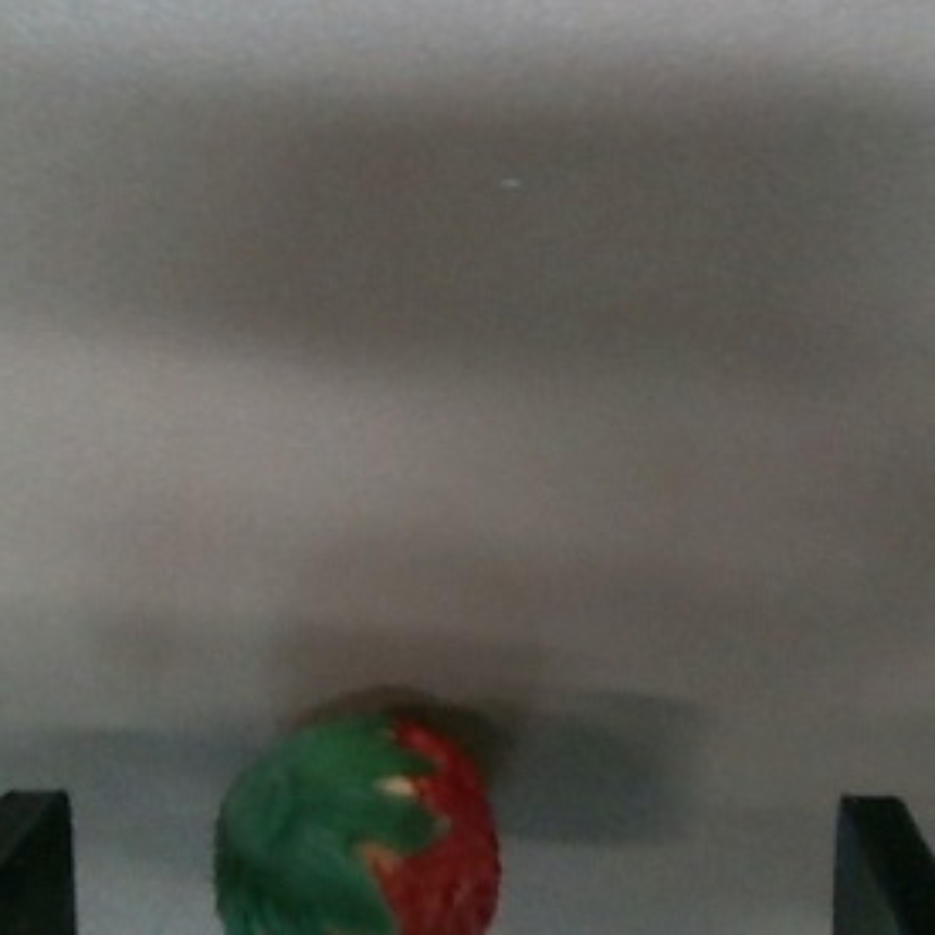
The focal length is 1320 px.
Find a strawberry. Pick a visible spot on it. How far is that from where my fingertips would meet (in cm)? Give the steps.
Where the fingertips would meet: pixel (456, 826), depth ≈ 16.4 cm
Strawberry: pixel (354, 865), depth ≈ 14.0 cm
Ahead = object depth - fingertip depth = 14.0 - 16.4 = -2.4 cm
Right of the fingertips ≈ -0.9 cm
Down from the fingertips ≈ -0.5 cm
Distance = sqrt(ahead^2 + right^2 + down^2) = sqrt((-2.4)^2 + (-0.9)^2 + (-0.5)^2) = 2.6 cm
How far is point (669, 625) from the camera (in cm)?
15.5
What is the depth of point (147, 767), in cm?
15.8
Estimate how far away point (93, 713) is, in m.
0.156
